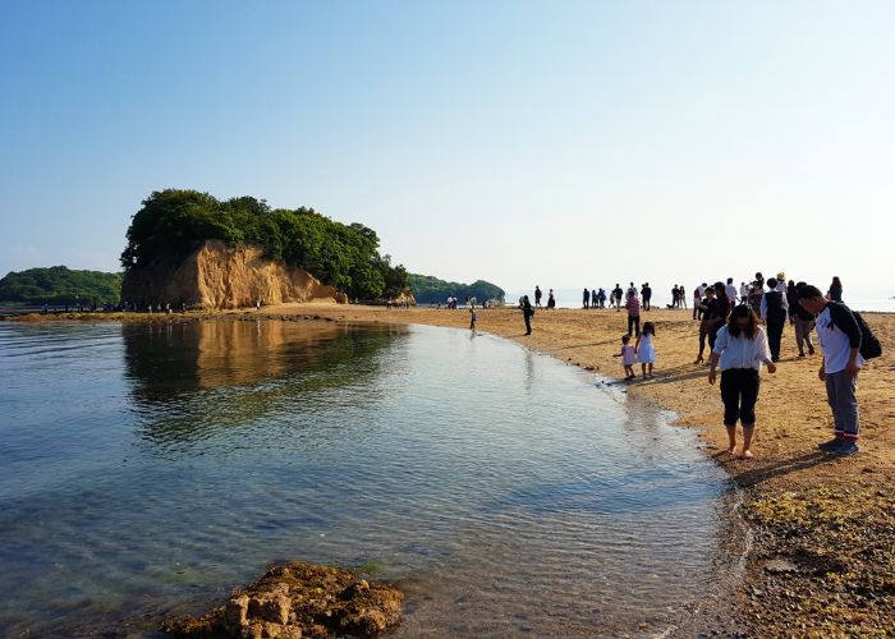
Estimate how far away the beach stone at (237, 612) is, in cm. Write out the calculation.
Endpoints: (239, 594), (235, 634)
Real size ≈ 32.0 cm
Size in the image = sqrt((239 - 235)^2 + (634 - 594)^2) = 40 px
Focal length ≈ 590 px
Distance = focal length * real size / size in the image = 590 * 32.0 / 40 = 472.0 cm
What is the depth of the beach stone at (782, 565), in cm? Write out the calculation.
Endpoints: (764, 566), (796, 566)
Real size ≈ 30.5 cm
Size in the image = 796 - 764 = 32 px
Distance = focal length * real size / size in the image = 590 * 30.5 / 32 = 562.3 cm
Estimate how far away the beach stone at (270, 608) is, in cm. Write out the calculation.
Endpoints: (248, 607), (291, 607)
Real size ≈ 35.0 cm
Size in the image = 291 - 248 = 43 px
Distance = focal length * real size / size in the image = 590 * 35.0 / 43 = 480.2 cm
